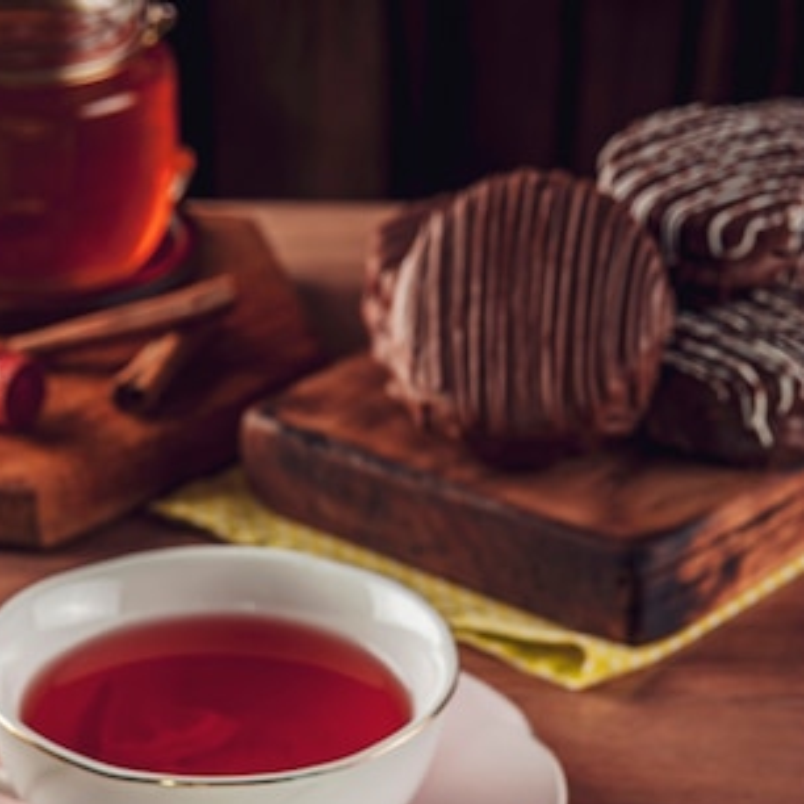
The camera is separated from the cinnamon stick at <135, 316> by 0.893 metres.
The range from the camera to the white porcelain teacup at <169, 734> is 0.660 metres.
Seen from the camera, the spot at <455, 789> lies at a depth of 0.682 metres.
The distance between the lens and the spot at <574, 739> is 0.736 metres.
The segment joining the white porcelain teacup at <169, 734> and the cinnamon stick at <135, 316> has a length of 0.264 metres.
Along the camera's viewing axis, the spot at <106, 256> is 0.906 metres out.
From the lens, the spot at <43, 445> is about 0.835 metres away.
